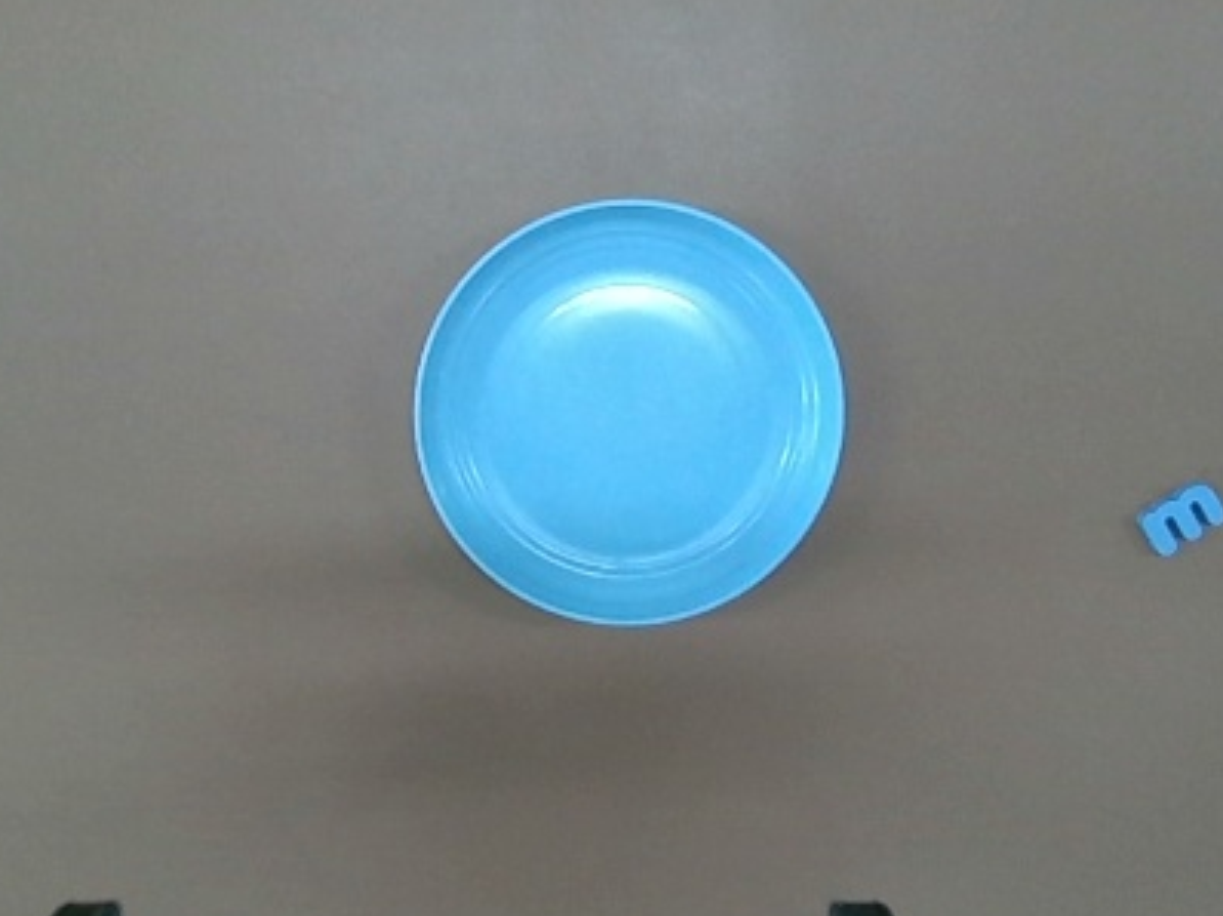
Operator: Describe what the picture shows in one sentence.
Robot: A round blue plate sits empty on a plain grayish-brown surface, with a small blue letter m off to the right and two dark gripper tips just visible at the bottom edge.
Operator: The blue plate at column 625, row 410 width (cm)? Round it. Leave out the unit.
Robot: 20
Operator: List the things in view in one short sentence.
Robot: There is a blue plate, a small blue letter m and the dark tips of a gripper on or above a plain brownish surface.
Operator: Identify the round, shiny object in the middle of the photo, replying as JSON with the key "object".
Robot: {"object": "plate"}
